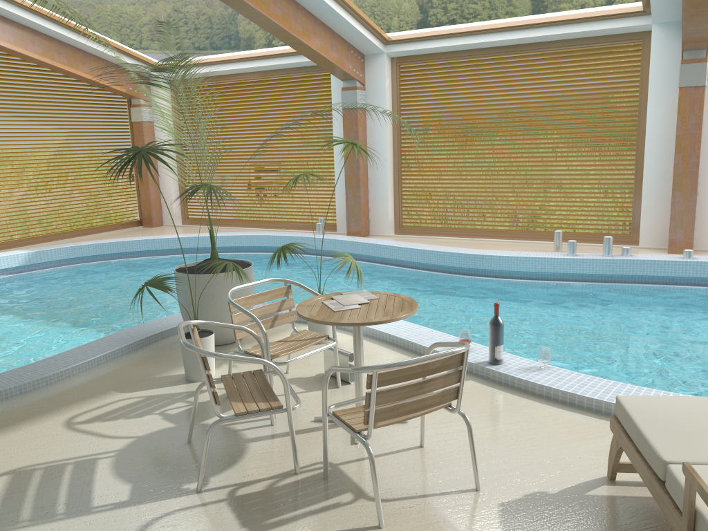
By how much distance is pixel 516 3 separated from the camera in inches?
652

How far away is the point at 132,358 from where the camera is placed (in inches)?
193

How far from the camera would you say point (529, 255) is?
8172mm

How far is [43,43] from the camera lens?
1052 centimetres

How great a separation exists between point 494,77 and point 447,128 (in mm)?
1112

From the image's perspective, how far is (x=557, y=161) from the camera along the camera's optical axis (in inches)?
378

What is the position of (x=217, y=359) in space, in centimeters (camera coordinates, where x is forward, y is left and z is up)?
(481, 107, -74)

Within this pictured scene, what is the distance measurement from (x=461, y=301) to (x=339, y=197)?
4.35 meters

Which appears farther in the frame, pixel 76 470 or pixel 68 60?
pixel 68 60

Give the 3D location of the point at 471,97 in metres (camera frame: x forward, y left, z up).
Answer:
(10.02, -1.91, 2.75)

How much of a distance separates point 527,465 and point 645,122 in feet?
23.4

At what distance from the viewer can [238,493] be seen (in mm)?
2957

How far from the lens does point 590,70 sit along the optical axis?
911cm

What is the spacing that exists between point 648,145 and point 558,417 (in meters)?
6.23

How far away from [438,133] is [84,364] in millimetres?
7371

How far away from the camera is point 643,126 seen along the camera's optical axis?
28.6 ft

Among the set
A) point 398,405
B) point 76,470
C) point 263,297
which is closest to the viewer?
point 398,405

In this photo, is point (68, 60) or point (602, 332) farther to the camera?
point (68, 60)

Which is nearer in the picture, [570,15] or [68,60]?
[570,15]

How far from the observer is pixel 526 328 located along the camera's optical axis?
6186 mm

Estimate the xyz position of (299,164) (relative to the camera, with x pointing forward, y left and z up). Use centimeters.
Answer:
(1185, 106, 194)

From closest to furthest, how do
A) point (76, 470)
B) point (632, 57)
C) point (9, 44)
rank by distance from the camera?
point (76, 470) < point (632, 57) < point (9, 44)

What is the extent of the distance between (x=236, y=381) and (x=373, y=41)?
7.60m
